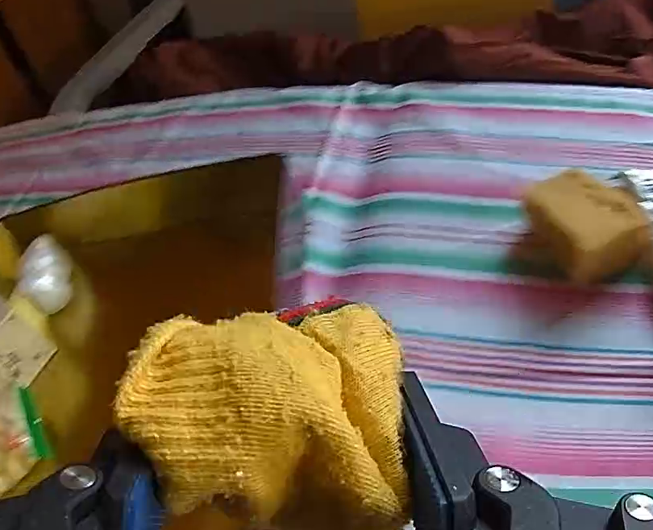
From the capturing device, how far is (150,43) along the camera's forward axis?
843 mm

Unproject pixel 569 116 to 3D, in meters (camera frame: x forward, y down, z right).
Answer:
(0.365, -0.121, 0.205)

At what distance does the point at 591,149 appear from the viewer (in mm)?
336

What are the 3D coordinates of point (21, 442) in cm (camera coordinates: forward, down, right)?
(23.8, 10.7, -17.7)

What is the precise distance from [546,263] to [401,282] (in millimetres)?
91

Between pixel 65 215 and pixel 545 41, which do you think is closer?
pixel 65 215

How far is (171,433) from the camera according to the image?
0.268 ft

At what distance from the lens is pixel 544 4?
29.77 inches

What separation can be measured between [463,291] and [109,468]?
0.24 metres

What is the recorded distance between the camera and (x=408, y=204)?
0.34m

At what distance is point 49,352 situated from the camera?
0.31m

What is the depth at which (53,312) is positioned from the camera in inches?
13.04

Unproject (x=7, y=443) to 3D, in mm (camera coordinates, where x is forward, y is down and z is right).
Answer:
(238, 110, -188)

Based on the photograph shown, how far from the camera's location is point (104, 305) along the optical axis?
0.34 metres

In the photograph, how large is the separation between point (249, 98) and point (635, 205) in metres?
0.37

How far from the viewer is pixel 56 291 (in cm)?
32.8

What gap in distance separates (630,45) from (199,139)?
484 millimetres

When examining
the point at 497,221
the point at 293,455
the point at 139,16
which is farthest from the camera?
the point at 139,16

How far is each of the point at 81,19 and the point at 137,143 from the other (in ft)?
3.54

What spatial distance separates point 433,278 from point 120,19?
1400 mm

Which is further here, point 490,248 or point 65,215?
point 65,215

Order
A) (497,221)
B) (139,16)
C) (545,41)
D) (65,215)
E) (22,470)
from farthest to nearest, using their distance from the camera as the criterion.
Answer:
1. (139,16)
2. (545,41)
3. (65,215)
4. (497,221)
5. (22,470)

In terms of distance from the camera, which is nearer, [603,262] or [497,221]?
[603,262]
